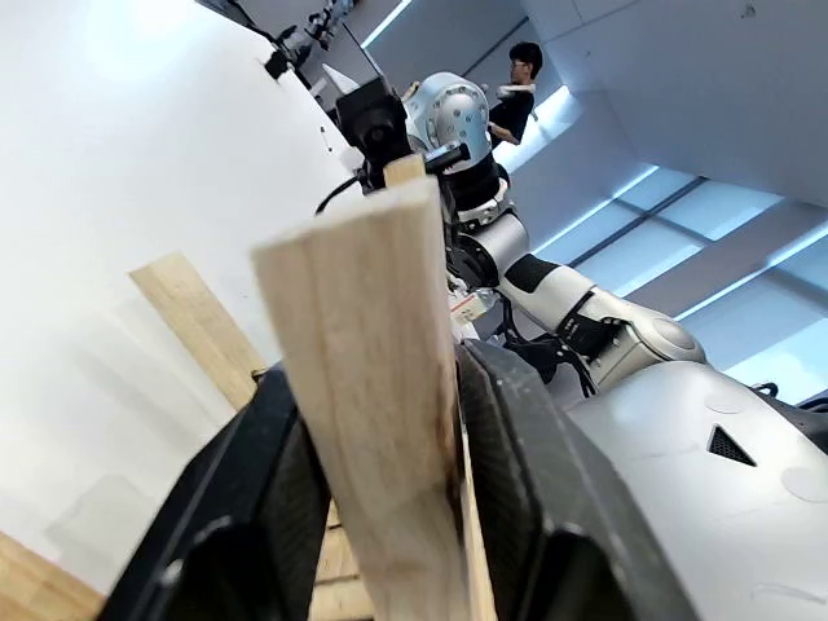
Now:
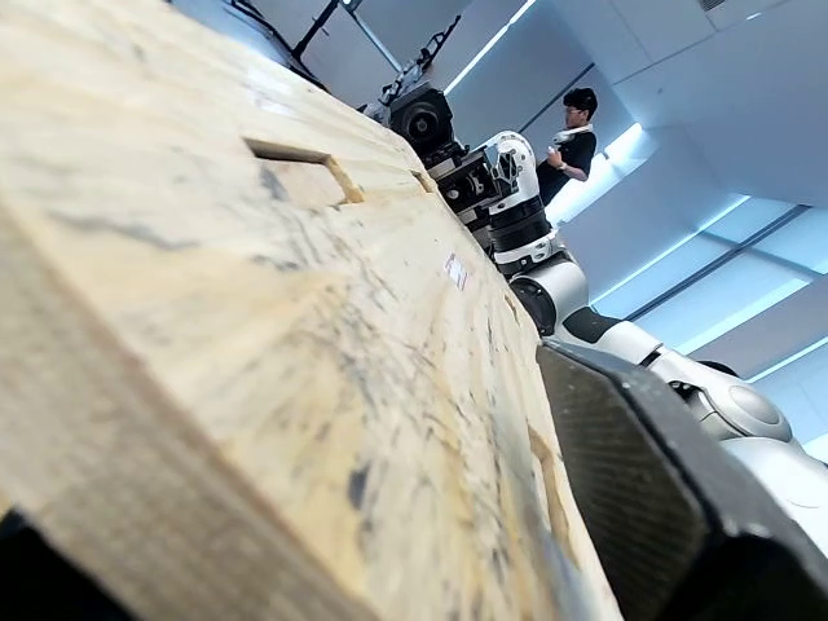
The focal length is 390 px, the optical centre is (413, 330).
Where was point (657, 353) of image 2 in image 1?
[592, 293]
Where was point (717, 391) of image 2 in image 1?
[643, 323]
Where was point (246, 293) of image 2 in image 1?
out of view
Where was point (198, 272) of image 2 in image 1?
out of view
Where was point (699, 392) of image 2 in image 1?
[627, 326]
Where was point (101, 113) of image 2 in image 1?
out of view
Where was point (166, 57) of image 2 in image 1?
out of view
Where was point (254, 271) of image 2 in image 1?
out of view
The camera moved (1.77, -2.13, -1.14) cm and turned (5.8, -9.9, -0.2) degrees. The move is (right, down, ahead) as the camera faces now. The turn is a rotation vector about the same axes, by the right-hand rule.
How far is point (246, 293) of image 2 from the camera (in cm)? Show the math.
Match in image 1: out of view, so can't triangulate
Depth by eye ≈ 4.3 cm
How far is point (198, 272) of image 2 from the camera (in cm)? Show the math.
Match in image 1: out of view, so can't triangulate
Depth by eye ≈ 3.9 cm
